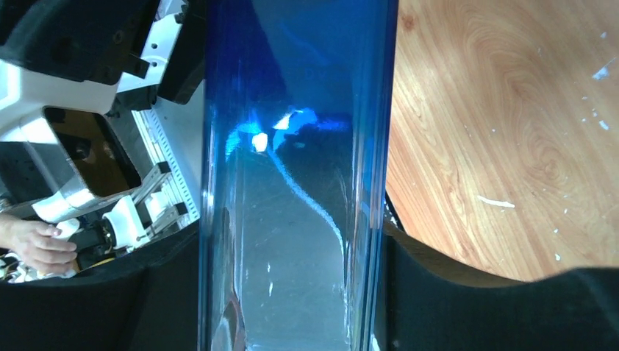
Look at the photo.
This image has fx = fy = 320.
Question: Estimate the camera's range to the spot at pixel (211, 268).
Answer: around 9.4 centimetres

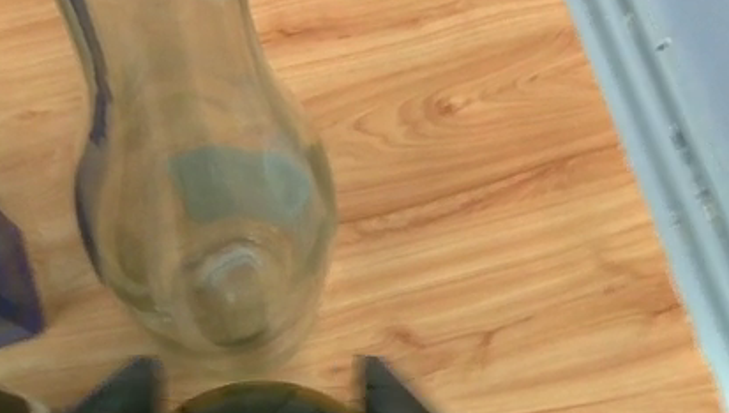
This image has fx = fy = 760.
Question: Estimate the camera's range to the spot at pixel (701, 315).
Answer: around 40.6 centimetres

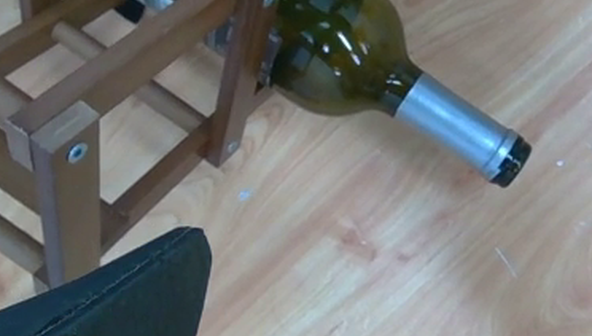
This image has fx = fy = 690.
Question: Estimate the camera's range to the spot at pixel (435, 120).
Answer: around 33.9 centimetres

